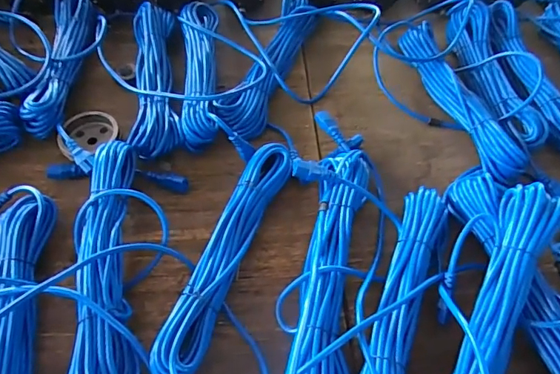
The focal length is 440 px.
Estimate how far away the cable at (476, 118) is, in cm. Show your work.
Edges: (406, 30), (518, 178)
True size: about 31.9 cm
Size in pixels = sqrt((518 - 406)^2 + (178 - 30)^2) = 186 px
Depth = focal length * true size / size in pixels = 440 * 31.9 / 186 = 75.5 cm
